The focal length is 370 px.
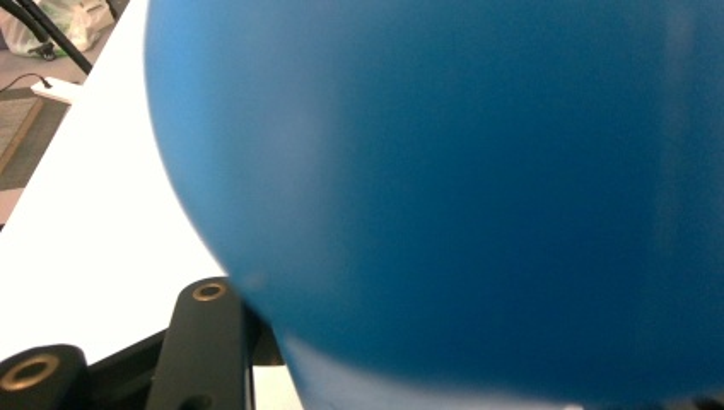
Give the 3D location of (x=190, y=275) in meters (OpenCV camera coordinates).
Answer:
(-0.090, 0.038, 0.194)

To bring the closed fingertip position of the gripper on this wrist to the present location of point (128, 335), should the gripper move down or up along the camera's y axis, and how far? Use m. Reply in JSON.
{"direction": "down", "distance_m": 0.056}

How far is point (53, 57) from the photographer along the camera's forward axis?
5.529 ft

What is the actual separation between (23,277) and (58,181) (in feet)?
0.238

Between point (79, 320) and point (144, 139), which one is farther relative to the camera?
point (144, 139)

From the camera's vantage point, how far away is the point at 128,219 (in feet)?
0.721

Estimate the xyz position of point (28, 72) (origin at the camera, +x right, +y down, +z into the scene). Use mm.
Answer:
(-1450, -573, 1605)

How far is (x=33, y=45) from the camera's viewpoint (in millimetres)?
1689

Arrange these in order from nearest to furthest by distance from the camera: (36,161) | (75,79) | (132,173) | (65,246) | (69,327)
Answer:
(69,327) < (65,246) < (132,173) < (36,161) < (75,79)

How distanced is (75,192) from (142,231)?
0.064 meters

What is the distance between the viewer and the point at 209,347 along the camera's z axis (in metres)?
0.065

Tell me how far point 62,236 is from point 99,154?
0.232 ft

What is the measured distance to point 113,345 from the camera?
0.172m

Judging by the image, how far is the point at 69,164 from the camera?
251mm

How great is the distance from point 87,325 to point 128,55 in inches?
10.86

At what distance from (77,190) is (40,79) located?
1827mm

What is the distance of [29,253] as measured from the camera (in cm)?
20.5

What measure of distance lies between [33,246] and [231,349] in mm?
217

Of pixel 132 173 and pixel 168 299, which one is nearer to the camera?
pixel 168 299

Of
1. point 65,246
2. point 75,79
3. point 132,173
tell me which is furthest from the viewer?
point 75,79

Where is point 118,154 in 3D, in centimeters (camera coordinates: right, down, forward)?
(-16.9, -3.5, 25.7)

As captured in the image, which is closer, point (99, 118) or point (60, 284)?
point (60, 284)

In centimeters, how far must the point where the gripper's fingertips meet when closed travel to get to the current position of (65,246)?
20.1

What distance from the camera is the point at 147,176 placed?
9.55 inches

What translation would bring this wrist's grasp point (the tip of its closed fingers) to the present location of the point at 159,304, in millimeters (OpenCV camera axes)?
(-110, 44, 72)

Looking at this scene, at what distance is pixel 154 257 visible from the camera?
202 millimetres

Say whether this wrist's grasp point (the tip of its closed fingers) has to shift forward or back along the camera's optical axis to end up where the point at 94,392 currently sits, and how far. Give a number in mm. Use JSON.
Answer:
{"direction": "back", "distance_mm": 47}
